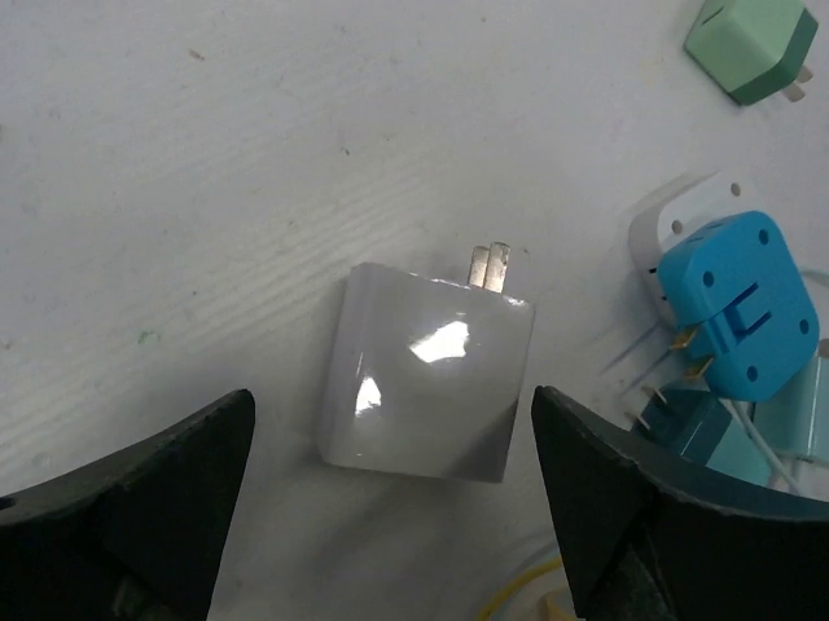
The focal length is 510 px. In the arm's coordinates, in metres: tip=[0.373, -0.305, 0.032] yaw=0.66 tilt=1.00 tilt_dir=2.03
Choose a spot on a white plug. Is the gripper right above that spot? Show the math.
White plug: pixel (434, 369)
Going straight down, the gripper lands at: (395, 397)
Gap right in the picture ≈ 0.009 m
Gap up in the picture ≈ 0.008 m
Picture right, in the arm's axes = (cos(yaw), sin(yaw)) = (cos(0.66), sin(0.66)) = (0.790, 0.613)
Picture up, in the arm's axes = (-sin(yaw), cos(yaw)) = (-0.613, 0.790)
Move = gap right · picture right + gap up · picture up = 0.009 · (0.790, 0.613) + 0.008 · (-0.613, 0.790) = (0.002, 0.012) m
Goal = tip + move = (0.373, -0.305) + (0.002, 0.012) = (0.375, -0.293) m
Distance to move = √(0.002² + 0.012²) = 0.012 m
Lined up (within 0.02 m)? 0.012 < 0.02, so yes
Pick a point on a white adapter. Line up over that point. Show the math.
White adapter: pixel (674, 220)
Going straight down, the gripper lands at: (395, 397)
Gap right in the picture ≈ 0.115 m
Gap up in the picture ≈ 0.069 m
Picture right, in the arm's axes = (cos(yaw), sin(yaw)) = (cos(0.66), sin(0.66)) = (0.790, 0.613)
Picture up, in the arm's axes = (-sin(yaw), cos(yaw)) = (-0.613, 0.790)
Move = gap right · picture right + gap up · picture up = 0.115 · (0.790, 0.613) + 0.069 · (-0.613, 0.790) = (0.049, 0.125) m
Goal = tip + move = (0.373, -0.305) + (0.049, 0.125) = (0.422, -0.180) m
Distance to move = √(0.049² + 0.125²) = 0.134 m
Lined up already (within 0.02 m)? 0.134 ≥ 0.02, so no
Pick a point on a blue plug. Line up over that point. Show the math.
Blue plug: pixel (738, 304)
Going straight down, the gripper lands at: (395, 397)
Gap right in the picture ≈ 0.128 m
Gap up in the picture ≈ 0.033 m
Picture right, in the arm's axes = (cos(yaw), sin(yaw)) = (cos(0.66), sin(0.66)) = (0.790, 0.613)
Picture up, in the arm's axes = (-sin(yaw), cos(yaw)) = (-0.613, 0.790)
Move = gap right · picture right + gap up · picture up = 0.128 · (0.790, 0.613) + 0.033 · (-0.613, 0.790) = (0.081, 0.105) m
Goal = tip + move = (0.373, -0.305) + (0.081, 0.105) = (0.454, -0.200) m
Distance to move = √(0.081² + 0.105²) = 0.133 m
Lined up already (within 0.02 m)? 0.133 ≥ 0.02, so no
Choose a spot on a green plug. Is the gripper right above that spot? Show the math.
Green plug: pixel (751, 44)
Going straight down, the gripper lands at: (395, 397)
Gap right in the picture ≈ 0.156 m
Gap up in the picture ≈ 0.149 m
Picture right, in the arm's axes = (cos(yaw), sin(yaw)) = (cos(0.66), sin(0.66)) = (0.790, 0.613)
Picture up, in the arm's axes = (-sin(yaw), cos(yaw)) = (-0.613, 0.790)
Move = gap right · picture right + gap up · picture up = 0.156 · (0.790, 0.613) + 0.149 · (-0.613, 0.790) = (0.032, 0.213) m
Goal = tip + move = (0.373, -0.305) + (0.032, 0.213) = (0.405, -0.092) m
Distance to move = √(0.032² + 0.213²) = 0.215 m
Lined up (within 0.02 m)? 0.215 ≥ 0.02, so no
